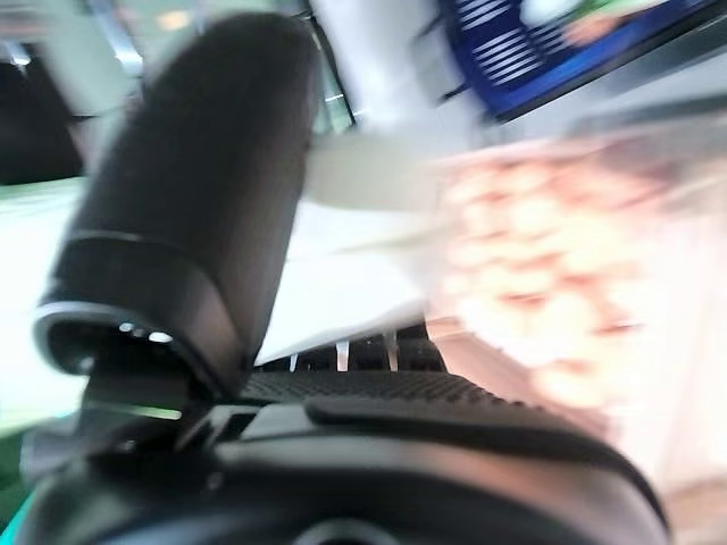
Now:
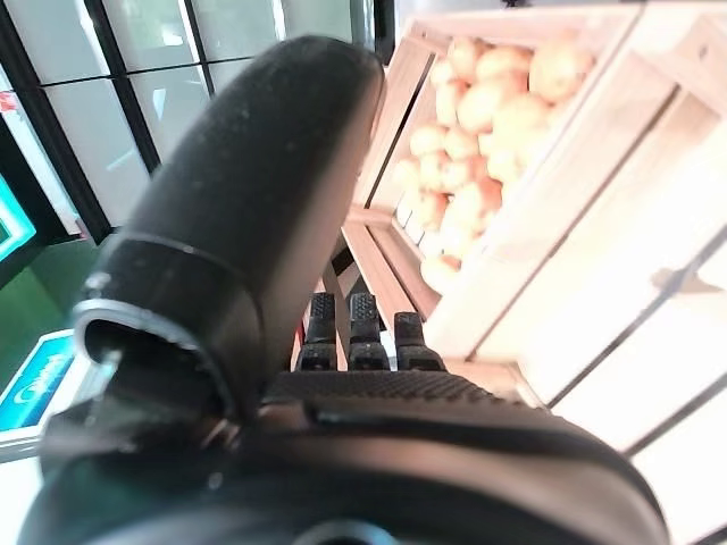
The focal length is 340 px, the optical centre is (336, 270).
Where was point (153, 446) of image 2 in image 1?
on the gripper
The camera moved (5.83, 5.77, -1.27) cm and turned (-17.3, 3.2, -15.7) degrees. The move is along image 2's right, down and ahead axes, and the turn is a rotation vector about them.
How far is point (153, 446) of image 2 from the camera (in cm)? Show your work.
In image 1: it moves with the camera, so can't triangulate
Depth ≈ 5.0 cm
